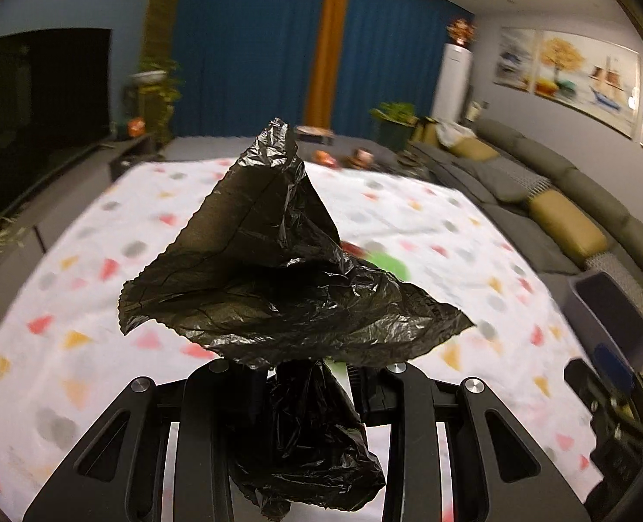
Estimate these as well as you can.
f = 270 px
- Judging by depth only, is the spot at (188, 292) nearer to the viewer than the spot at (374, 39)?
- Yes.
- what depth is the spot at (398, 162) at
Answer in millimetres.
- 935 mm.
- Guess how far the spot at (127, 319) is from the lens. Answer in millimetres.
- 60 mm.
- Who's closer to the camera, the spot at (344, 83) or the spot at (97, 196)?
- The spot at (97, 196).
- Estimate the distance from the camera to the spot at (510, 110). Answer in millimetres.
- 1933 mm.
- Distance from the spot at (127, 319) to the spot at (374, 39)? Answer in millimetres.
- 3458 mm.
